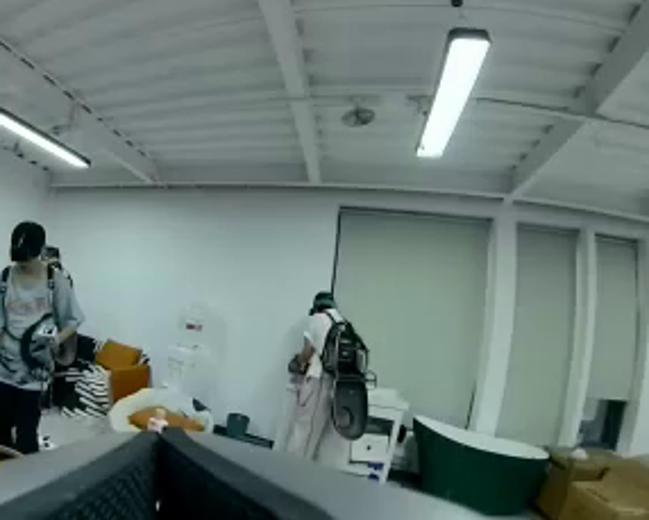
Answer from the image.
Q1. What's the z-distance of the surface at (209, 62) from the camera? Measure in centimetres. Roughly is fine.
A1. Maybe 203 centimetres.

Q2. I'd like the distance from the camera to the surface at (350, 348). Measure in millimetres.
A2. 2755 millimetres, roughly.

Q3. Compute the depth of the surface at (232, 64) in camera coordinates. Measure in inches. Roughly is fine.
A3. Approximately 82 inches.

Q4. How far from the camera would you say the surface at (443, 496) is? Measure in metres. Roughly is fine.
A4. About 2.75 metres.

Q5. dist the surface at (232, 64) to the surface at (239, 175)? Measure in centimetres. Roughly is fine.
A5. Roughly 166 centimetres.

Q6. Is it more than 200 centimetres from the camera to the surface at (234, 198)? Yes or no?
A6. yes

